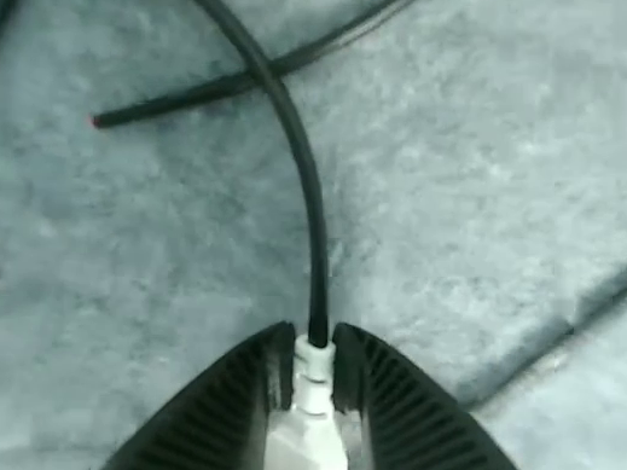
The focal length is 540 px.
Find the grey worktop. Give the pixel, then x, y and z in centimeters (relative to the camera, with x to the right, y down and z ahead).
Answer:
[535,166], at (4.7, -1.4, 11.1)

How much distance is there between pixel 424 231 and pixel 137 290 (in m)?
0.067

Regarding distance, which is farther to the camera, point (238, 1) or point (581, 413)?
point (581, 413)

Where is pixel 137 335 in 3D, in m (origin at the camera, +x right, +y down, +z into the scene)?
(-0.041, 0.024, 0.132)

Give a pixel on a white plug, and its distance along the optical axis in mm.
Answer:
(309,450), 118 mm

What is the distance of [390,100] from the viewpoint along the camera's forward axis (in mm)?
109

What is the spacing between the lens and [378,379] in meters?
0.104

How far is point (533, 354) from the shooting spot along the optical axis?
0.412 feet

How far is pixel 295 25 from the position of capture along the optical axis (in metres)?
0.106

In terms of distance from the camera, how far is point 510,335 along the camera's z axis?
0.410 ft

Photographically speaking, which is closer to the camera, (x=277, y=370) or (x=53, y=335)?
(x=277, y=370)

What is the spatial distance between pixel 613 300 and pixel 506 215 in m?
0.032

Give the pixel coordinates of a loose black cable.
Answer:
[173, 98]

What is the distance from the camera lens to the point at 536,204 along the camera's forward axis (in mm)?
114

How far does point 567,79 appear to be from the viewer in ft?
0.344

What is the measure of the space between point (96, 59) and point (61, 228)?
0.124 feet

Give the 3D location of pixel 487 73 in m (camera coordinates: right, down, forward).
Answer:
(0.034, -0.032, 0.106)

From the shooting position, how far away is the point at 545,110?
0.352 ft

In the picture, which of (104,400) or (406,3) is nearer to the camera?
(406,3)

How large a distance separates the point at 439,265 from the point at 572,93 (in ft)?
0.146
